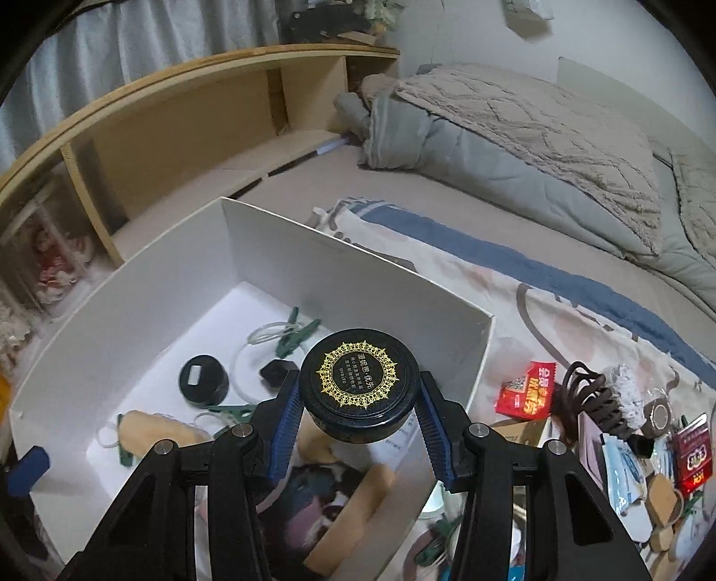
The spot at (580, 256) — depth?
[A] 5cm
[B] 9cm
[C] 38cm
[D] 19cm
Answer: C
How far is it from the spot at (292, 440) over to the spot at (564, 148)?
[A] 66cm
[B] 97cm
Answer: A
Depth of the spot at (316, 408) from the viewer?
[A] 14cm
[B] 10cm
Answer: B
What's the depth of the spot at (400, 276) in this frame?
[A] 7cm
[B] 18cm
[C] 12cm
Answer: B
